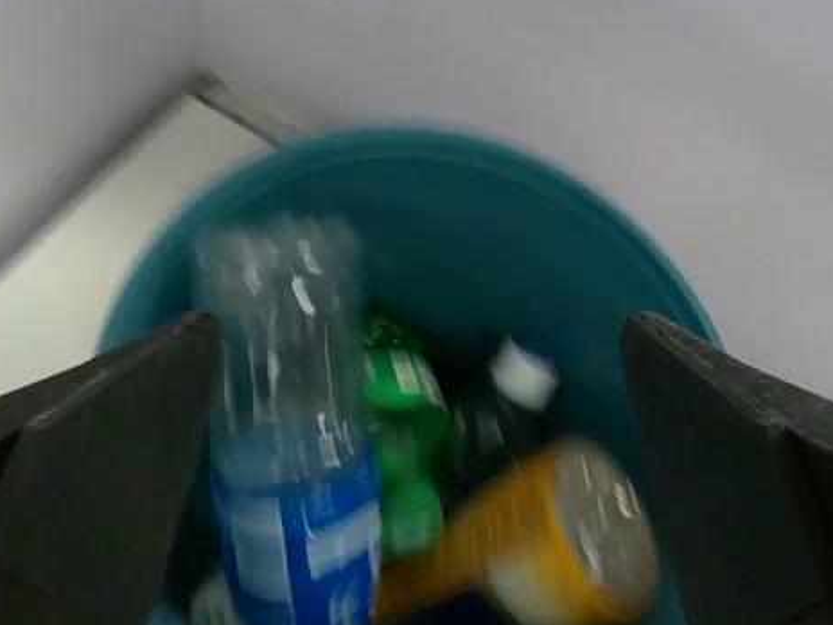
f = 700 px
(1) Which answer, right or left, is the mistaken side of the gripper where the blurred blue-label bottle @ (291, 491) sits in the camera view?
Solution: right
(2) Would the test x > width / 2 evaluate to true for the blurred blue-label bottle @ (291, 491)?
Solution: no
